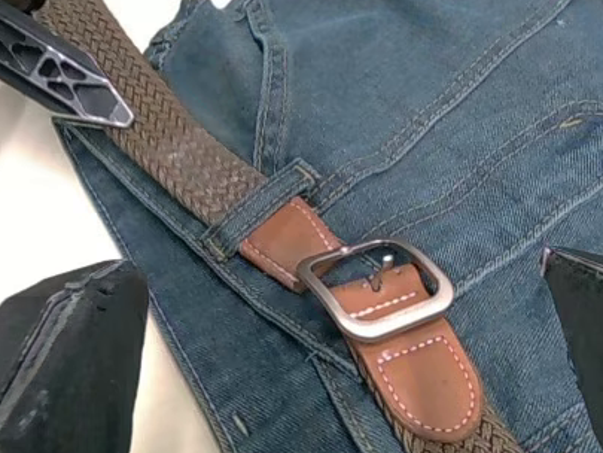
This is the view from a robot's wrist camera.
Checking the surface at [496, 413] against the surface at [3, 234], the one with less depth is the surface at [496, 413].
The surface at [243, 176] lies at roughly 24cm from the camera.
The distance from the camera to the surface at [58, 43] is 23cm.
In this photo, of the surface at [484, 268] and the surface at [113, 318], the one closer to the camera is the surface at [113, 318].
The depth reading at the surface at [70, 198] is 27cm.
